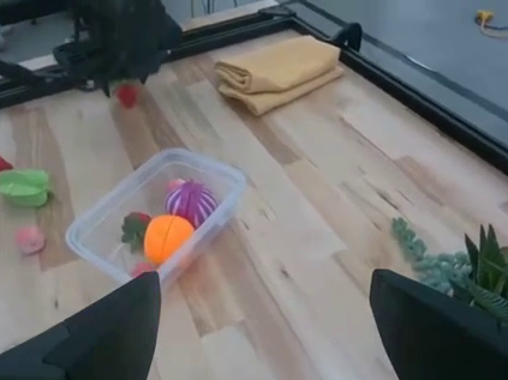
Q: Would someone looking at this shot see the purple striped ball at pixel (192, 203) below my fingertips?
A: no
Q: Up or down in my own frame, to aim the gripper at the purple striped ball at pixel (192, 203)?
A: down
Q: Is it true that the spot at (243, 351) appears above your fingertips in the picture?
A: no
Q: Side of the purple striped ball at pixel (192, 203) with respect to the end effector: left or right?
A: left
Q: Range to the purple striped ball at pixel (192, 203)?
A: 41.2 centimeters
